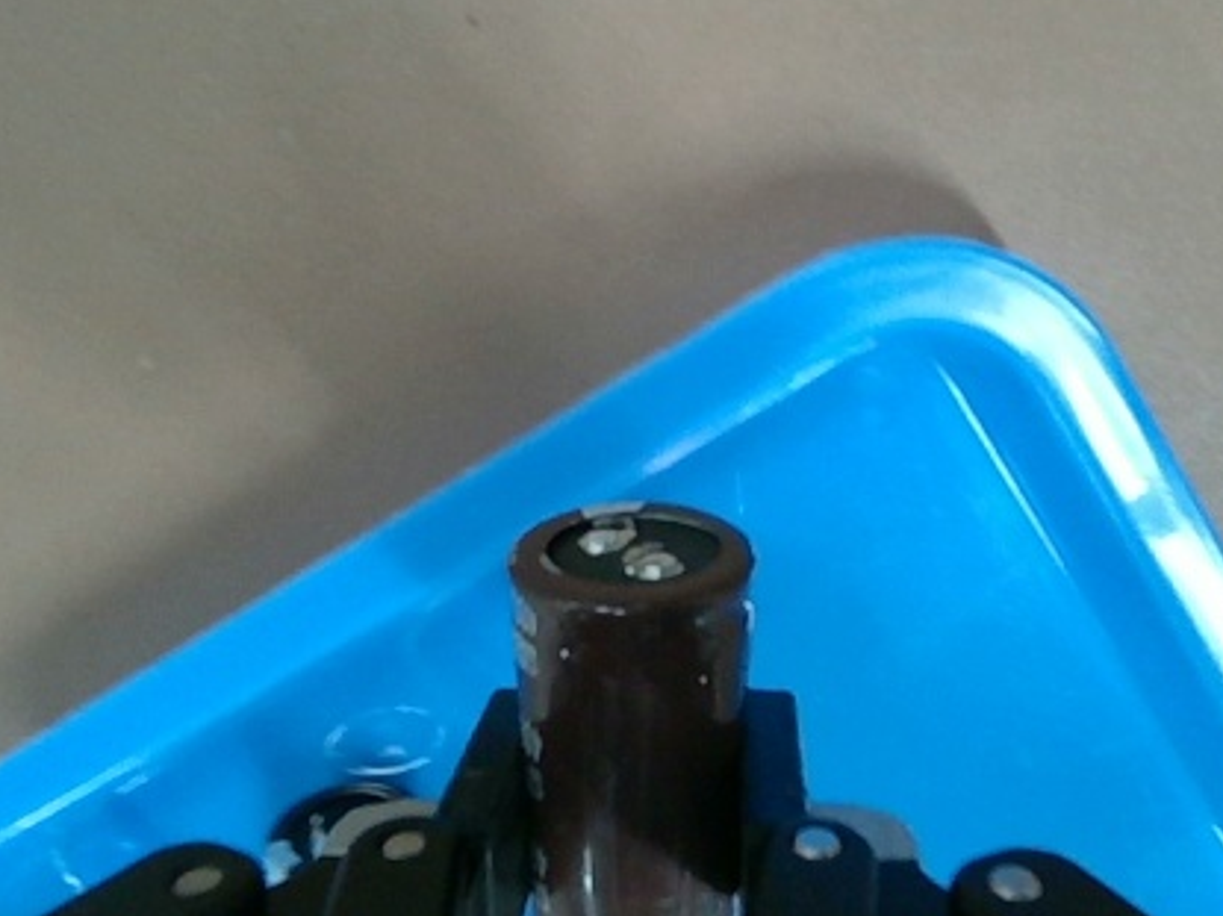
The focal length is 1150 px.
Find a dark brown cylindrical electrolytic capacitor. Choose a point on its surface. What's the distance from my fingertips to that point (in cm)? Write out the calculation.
Where the fingertips would meet: pixel (639, 797), depth ≈ 16.4 cm
Dark brown cylindrical electrolytic capacitor: pixel (635, 752), depth ≈ 13.4 cm
Ahead = object depth - fingertip depth = 13.4 - 16.4 = -3.0 cm
Right of the fingertips ≈ 0.1 cm
Down from the fingertips ≈ -1.7 cm
Total distance = sqrt(ahead^2 + right^2 + down^2) = sqrt((-3.0)^2 + 0.1^2 + (-1.7)^2) = 3.4 cm
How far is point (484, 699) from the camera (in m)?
0.23
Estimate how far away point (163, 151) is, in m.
0.20
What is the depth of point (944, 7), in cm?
19.5
